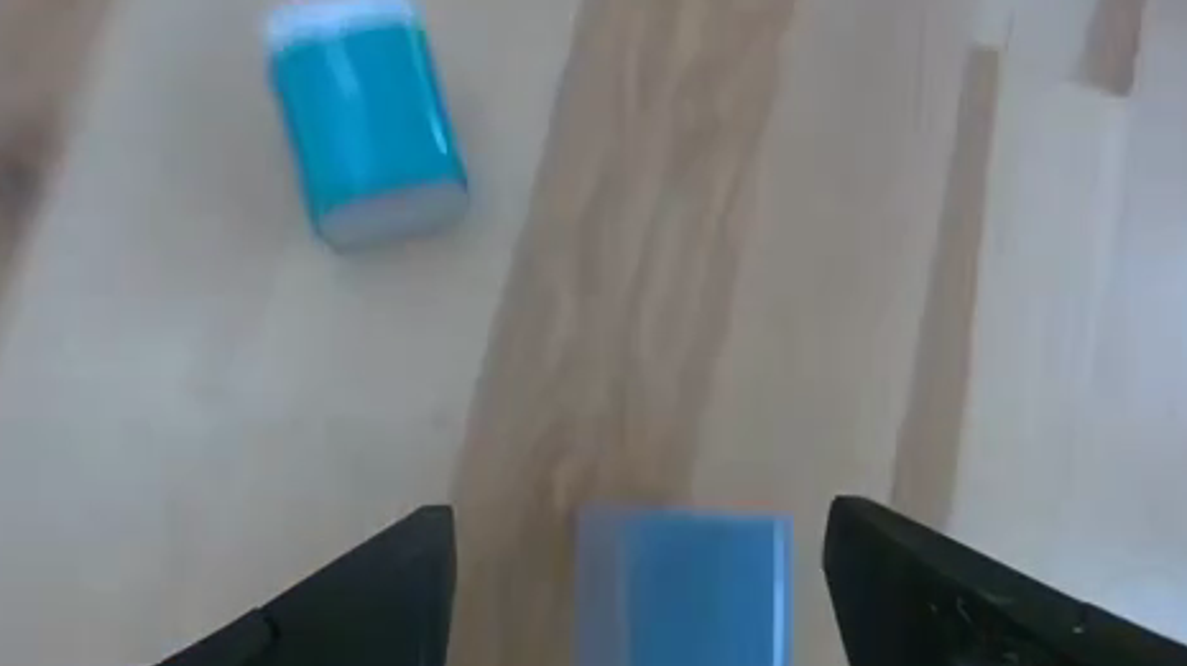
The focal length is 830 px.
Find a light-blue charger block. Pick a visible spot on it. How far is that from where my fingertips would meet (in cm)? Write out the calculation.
Where the fingertips would meet: pixel (651, 541), depth ≈ 11.0 cm
Light-blue charger block: pixel (350, 57), depth ≈ 13.7 cm
Ahead = object depth − fingertip depth = 13.7 − 11.0 = 2.7 cm
Right of the fingertips ≈ -4.7 cm
Down from the fingertips ≈ -7.6 cm
Straight-line distance = √(ahead² + right² + down²) = √(2.7² + (-4.7)² + (-7.6)²) = 9.3 cm
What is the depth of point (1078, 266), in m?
0.190
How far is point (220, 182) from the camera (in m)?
0.160
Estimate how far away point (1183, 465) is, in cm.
18.9
